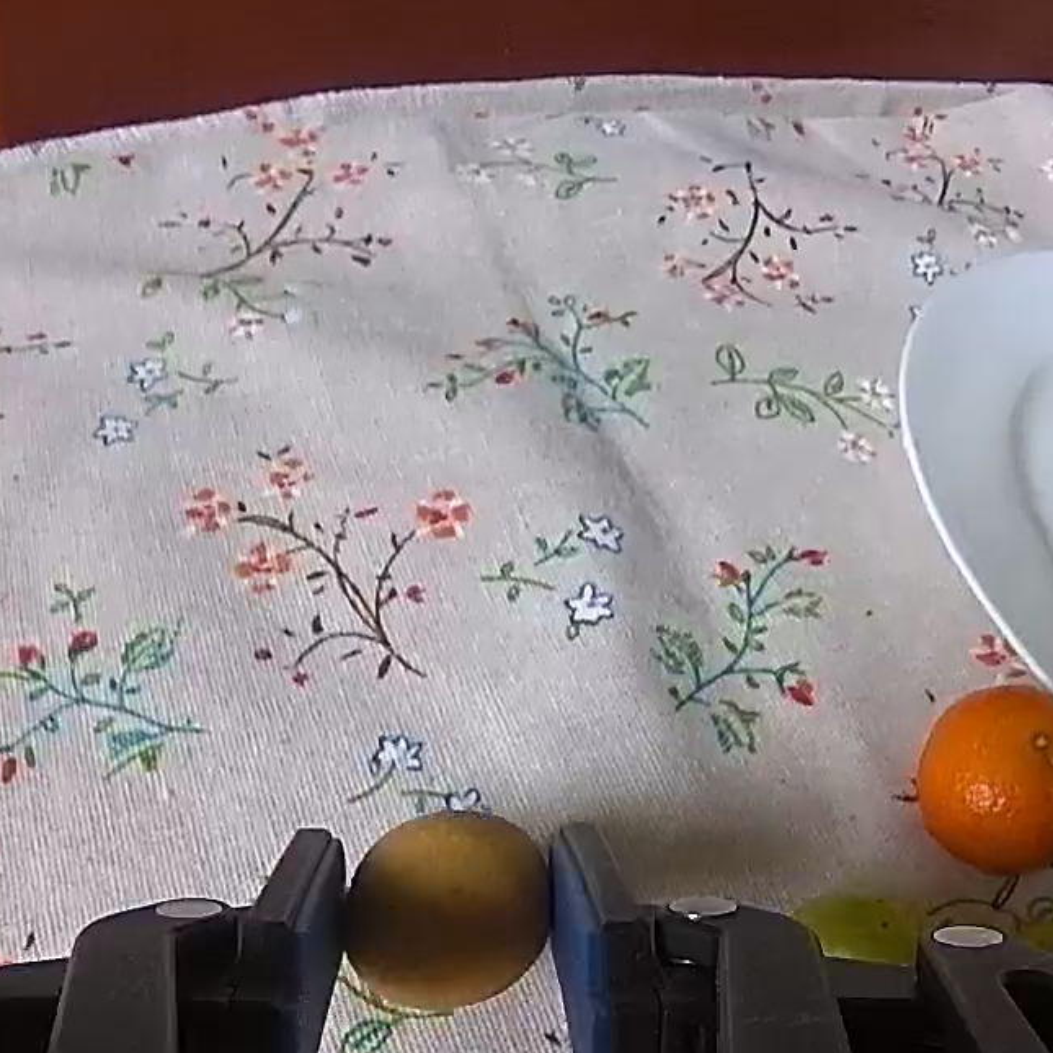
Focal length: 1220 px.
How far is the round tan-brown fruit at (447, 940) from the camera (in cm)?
14.9
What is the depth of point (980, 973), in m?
0.089
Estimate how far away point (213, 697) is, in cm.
20.7
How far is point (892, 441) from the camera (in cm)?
26.6
